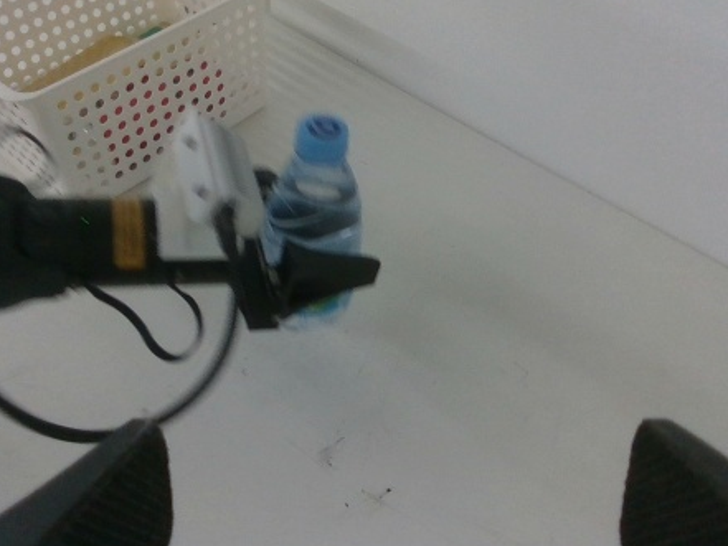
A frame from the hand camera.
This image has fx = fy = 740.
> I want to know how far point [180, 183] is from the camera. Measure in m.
Point [180, 183] sits about 0.427 metres away.
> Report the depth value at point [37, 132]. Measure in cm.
I'd estimate 56.9 centimetres.
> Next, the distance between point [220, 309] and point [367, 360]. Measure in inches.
Roughly 5.1 inches in a straight line.
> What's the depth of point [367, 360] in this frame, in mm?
Roughly 585 millimetres.
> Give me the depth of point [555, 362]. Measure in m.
I'd say 0.592 metres.
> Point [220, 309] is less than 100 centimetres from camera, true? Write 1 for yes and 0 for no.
1
